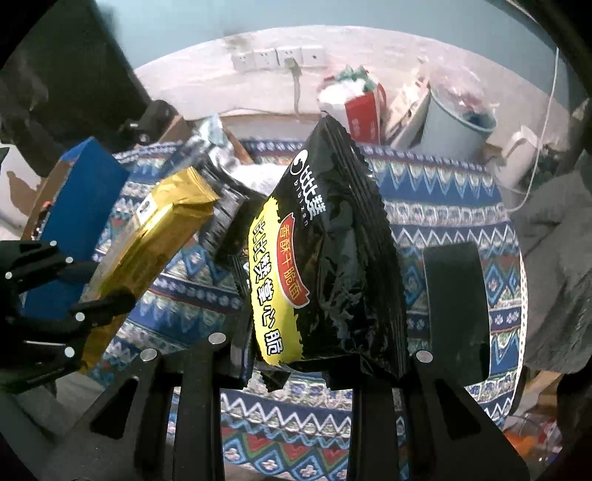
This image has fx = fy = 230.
[INFO] camera range to the black noodle-snack bag seen at [326, 266] (mm): 62
[INFO] camera-to-pixel [359, 133] distance (mm): 609
[INFO] real distance pixel [330, 194] to the black noodle-snack bag seen at [326, 266] (mm): 21
[INFO] measured depth of pixel [194, 363] (mm): 62
[INFO] distance from camera to pixel [114, 352] (mm): 210
[INFO] viewer distance to pixel [330, 194] (mm): 65
